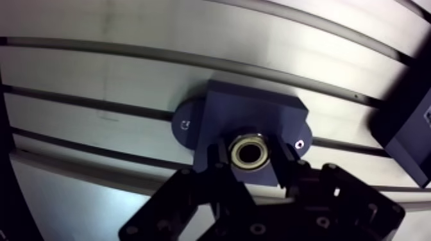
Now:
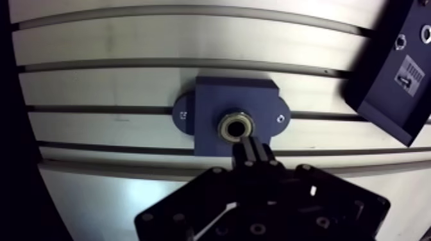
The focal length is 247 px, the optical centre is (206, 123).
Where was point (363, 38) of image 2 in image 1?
[402, 66]
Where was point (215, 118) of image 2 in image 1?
[226, 134]
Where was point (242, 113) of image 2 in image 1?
[259, 135]
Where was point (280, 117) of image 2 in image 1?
[299, 142]
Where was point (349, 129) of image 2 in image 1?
[367, 163]
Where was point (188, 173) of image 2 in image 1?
hidden
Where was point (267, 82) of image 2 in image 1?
[293, 99]
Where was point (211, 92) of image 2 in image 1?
[225, 103]
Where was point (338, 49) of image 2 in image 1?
[375, 74]
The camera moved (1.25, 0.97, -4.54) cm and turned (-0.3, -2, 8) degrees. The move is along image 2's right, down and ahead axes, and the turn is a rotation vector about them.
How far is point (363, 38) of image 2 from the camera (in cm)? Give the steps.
Match in image 1: (402, 66)
Lens distortion: too large to triangulate
Estimated depth ≈ 20.8 cm
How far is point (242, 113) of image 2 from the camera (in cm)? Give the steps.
Match in image 1: (259, 135)
Lens distortion: small
Corrected for the turn = (259, 135) rotated by (0.3, 2, -8) degrees = (269, 126)
Disparity in x = 269 - 242 = 27 px
Pixels from centre = 269 - 206 = 63 px
Depth = (focal length × move right - pixels from centre × move ahead) / disparity = (247 × 1.25 - 63 × (-4.54)) / 27 = (308.75 - (-286.02)) / 27 = 594.77 / 27 = 22.0 cm
